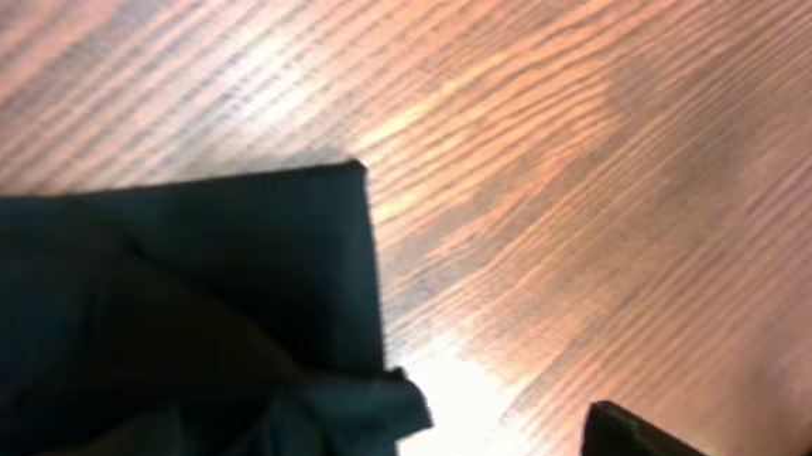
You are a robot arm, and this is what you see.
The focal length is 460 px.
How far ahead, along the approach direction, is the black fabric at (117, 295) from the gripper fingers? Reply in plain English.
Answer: 9.1 cm in the pointing direction.
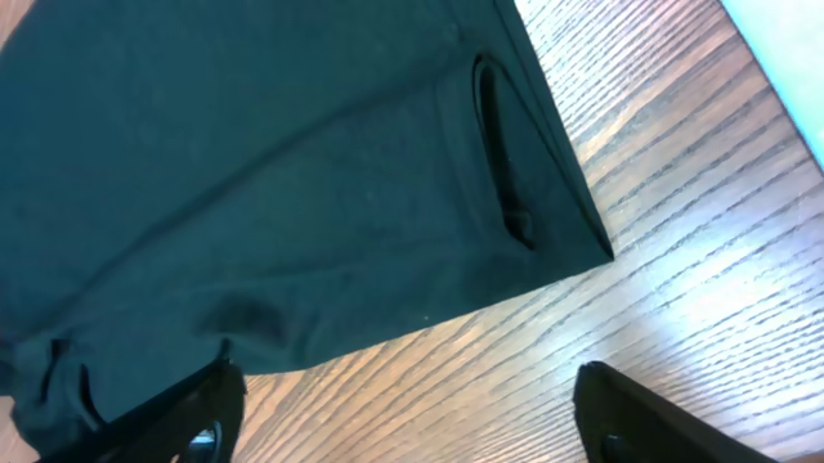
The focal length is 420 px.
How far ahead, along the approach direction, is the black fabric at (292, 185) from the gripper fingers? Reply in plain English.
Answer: 16.1 cm in the pointing direction.
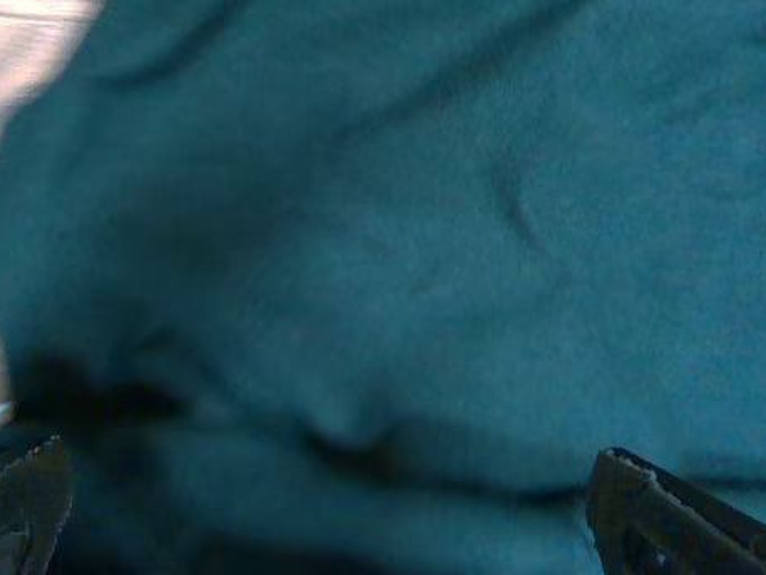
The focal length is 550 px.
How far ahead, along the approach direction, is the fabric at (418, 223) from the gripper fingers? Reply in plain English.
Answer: 10.4 cm in the pointing direction.
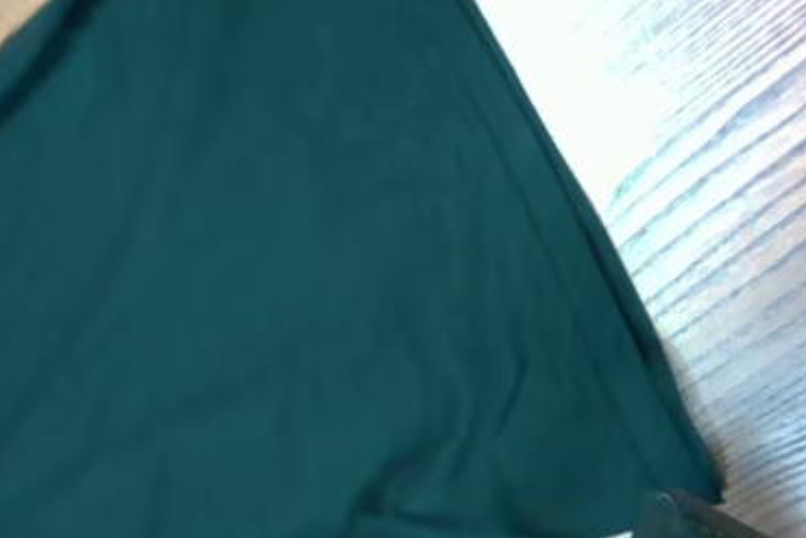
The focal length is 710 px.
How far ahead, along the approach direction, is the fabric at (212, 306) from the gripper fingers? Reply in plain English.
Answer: 27.3 cm in the pointing direction.
